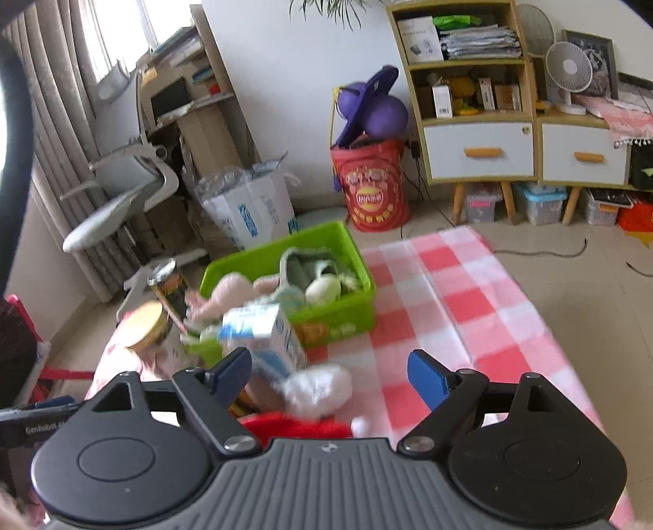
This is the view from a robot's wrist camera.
How far is point column 314, row 188 located from point column 201, row 277 in inches? -> roughly 26.4 inches
distance camera point column 314, row 188
Use inches. -> About 54.8 inches.
how far away is point column 201, row 277 from the camera in this shot
Use inches. -> I'd estimate 51.3 inches.
Estimate the distance between the camera and point column 494, row 274. Use inches. -> Maybe 15.3 inches.
Depth reading at point column 185, row 217 in inches? -> I'd estimate 70.2 inches.
